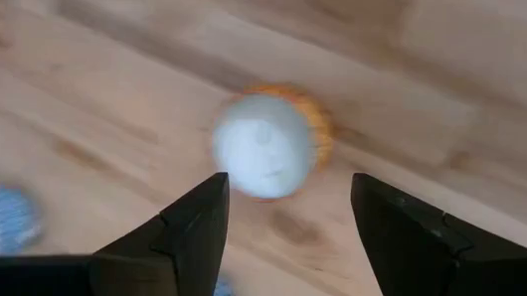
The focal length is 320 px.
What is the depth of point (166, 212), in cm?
7.4
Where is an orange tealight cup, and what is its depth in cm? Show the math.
Location: (274, 143)
Opposite edges: (234, 100), (306, 177)
Size in the image = √((306 - 234)² + (177 - 100)²) = 105 px
Real size ≈ 5.5 cm
Distance from the camera = focal length × real size / size in the image = 320 × 5.5 / 105 = 16.8 cm
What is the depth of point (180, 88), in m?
0.21
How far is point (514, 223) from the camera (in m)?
0.17
